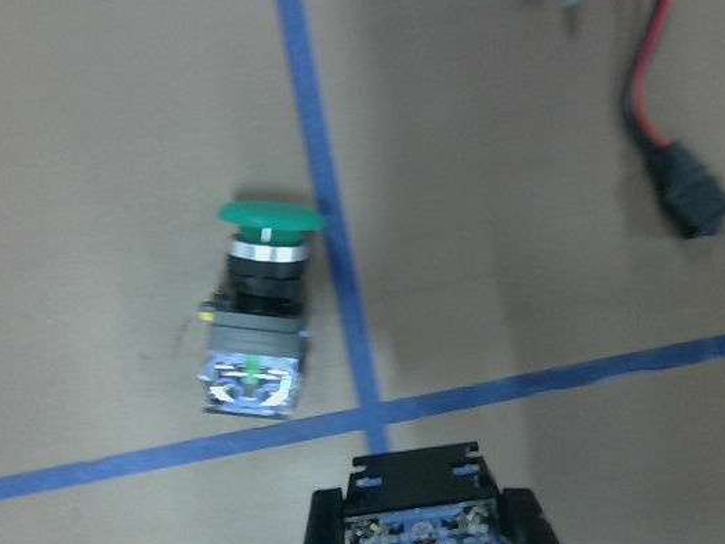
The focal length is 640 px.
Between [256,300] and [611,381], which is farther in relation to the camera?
[611,381]

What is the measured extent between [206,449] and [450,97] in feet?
0.580

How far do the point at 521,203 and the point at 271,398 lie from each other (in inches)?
4.93

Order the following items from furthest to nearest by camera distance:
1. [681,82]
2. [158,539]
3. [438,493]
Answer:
[158,539]
[681,82]
[438,493]

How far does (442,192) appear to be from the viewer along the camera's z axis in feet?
0.847

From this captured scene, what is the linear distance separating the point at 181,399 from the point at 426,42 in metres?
0.175

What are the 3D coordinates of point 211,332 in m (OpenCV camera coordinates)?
(-0.055, 0.022, 0.234)

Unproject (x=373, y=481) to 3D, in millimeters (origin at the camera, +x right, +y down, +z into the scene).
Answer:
(3, 51, 155)

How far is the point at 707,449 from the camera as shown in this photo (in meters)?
0.274

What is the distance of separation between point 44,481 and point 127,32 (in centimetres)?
18.8

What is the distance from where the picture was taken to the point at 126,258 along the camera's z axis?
0.260 metres

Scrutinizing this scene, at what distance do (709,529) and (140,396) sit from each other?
25.6 cm

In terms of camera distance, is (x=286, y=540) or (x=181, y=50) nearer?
(x=181, y=50)

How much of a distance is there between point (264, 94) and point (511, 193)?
0.345ft

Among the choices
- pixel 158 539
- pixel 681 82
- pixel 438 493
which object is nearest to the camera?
pixel 438 493

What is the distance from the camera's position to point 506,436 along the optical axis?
0.893 feet

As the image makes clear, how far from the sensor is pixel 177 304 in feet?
0.861

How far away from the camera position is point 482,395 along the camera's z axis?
10.61 inches

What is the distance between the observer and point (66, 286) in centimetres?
26.1

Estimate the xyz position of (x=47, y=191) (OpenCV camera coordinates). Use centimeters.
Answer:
(-12.4, -3.2, 25.6)

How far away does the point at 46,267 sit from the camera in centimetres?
25.9

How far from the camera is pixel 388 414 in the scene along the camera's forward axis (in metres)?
0.270

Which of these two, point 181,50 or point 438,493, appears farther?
point 181,50
